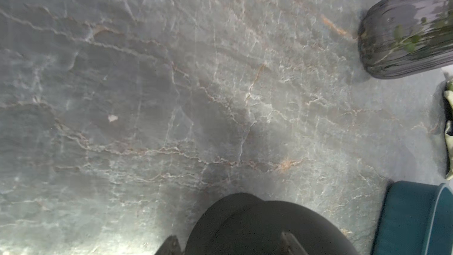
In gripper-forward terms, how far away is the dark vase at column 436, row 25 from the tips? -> The dark vase at column 436, row 25: 18.9 centimeters.
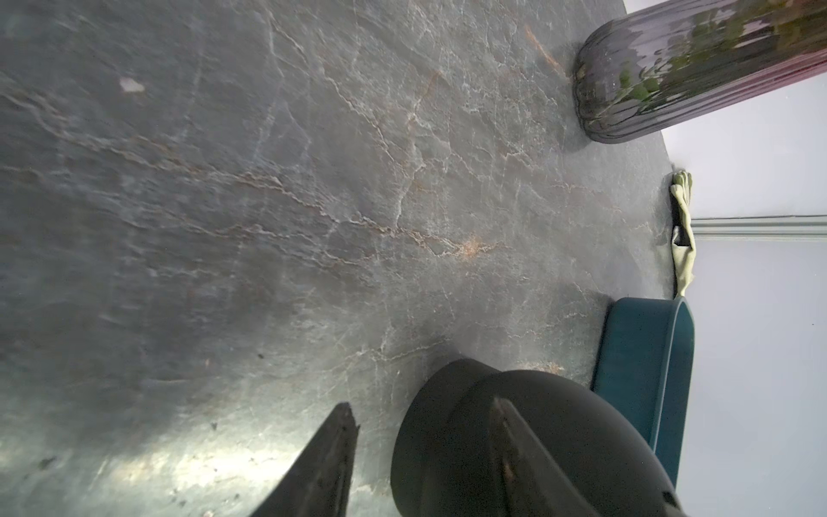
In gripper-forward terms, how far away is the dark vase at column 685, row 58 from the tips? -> The dark vase at column 685, row 58: 20.4 centimeters.
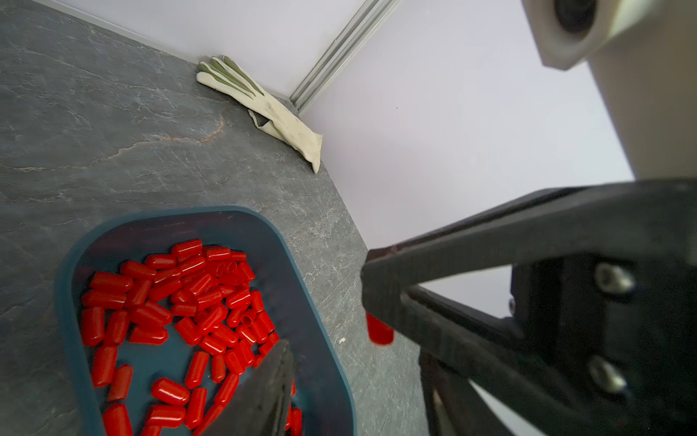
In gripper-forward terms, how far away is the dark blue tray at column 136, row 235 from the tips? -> The dark blue tray at column 136, row 235: 9.9 centimeters.
